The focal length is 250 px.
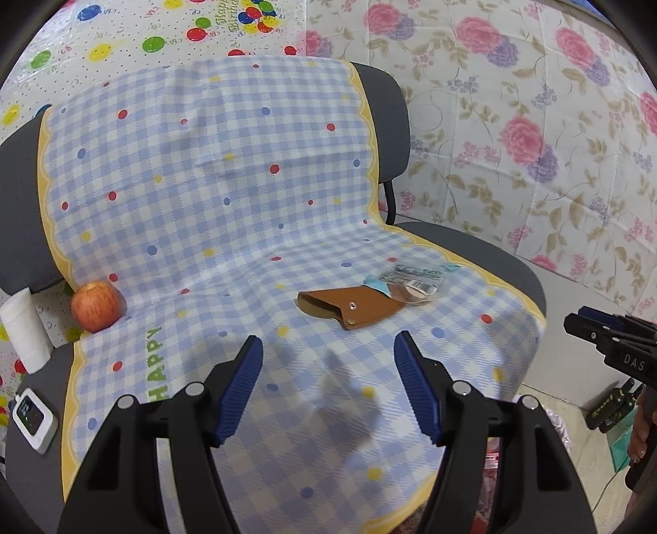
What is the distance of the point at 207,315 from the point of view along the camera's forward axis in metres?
0.26

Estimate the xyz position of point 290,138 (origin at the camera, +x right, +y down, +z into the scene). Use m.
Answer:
(-0.059, -0.220, 0.356)

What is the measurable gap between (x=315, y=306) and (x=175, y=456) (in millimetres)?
220

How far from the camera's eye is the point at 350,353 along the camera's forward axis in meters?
0.21

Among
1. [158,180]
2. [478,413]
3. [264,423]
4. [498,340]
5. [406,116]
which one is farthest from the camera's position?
[406,116]

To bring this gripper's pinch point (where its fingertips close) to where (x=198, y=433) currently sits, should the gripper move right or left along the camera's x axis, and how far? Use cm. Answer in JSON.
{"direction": "left", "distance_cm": 3.6}

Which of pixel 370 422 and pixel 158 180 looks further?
pixel 158 180

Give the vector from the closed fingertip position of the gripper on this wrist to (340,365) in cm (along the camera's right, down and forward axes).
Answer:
(1.1, 3.8, 7.0)

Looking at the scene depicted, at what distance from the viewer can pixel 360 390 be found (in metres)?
0.18

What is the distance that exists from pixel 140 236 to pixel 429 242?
17.93 inches

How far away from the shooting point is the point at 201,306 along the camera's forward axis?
0.897 feet

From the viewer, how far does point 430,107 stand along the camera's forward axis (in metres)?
0.47

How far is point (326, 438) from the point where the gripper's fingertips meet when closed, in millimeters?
79

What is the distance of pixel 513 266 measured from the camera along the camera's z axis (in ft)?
1.10

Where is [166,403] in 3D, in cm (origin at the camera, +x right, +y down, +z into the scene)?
(-5.7, 4.4, 6.8)

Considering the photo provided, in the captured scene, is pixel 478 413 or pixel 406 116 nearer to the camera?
pixel 478 413

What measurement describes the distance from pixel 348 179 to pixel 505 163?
14.64 inches

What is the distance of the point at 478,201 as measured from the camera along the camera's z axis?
0.51 meters

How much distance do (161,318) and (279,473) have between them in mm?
228

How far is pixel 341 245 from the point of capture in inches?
16.50

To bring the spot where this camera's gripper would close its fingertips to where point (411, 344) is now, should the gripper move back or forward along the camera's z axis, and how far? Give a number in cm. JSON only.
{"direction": "back", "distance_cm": 3.0}

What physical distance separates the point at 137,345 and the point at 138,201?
183 mm

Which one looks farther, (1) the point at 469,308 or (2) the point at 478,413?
(1) the point at 469,308

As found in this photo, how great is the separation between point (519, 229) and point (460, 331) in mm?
426

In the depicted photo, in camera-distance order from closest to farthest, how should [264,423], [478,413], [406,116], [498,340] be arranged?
[478,413] < [264,423] < [498,340] < [406,116]

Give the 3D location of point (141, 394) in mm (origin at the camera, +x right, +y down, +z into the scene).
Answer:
(-174, 109, 170)

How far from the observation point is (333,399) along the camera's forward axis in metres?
0.17
